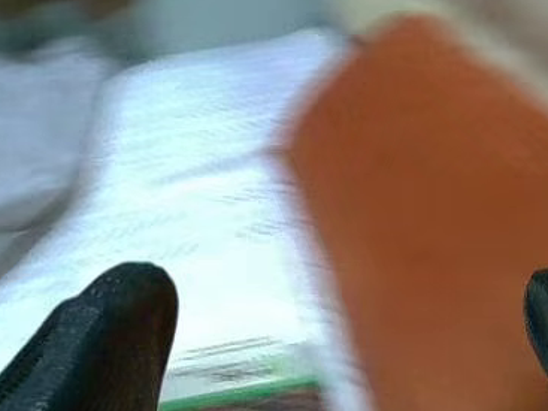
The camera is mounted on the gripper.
Q1. Hey, which is nearer the camera, the surface at 468,221 or the surface at 23,308?
A1. Between the surface at 468,221 and the surface at 23,308, the one closer to the camera is the surface at 468,221.

Q2. distance the surface at 23,308 and the surface at 468,221
A2. The estimated distance from the surface at 468,221 to the surface at 23,308 is 41.9 centimeters.

Q3. The surface at 230,293 or the surface at 321,357, which one's closer?
A3. Between the surface at 321,357 and the surface at 230,293, the lens is nearest to the surface at 321,357.

Q4. Give an estimate of the distance between the surface at 423,153 and the surface at 230,293.
A4. The 3D distance between the surface at 423,153 and the surface at 230,293 comes to 22.1 centimeters.

Q5. Which is closer to where the photo was taken from, the surface at 409,402 or the surface at 79,396?
A5. Between the surface at 409,402 and the surface at 79,396, the one more in the foreground is the surface at 79,396.

Q6. Find out if the surface at 423,153 is farther than 30 centimeters from the camera
(yes/no)
A6. yes

Q7. How far is the surface at 79,396 located from the surface at 409,402?
A7. Measured point to point, the surface at 79,396 and the surface at 409,402 are 31.2 centimeters apart.

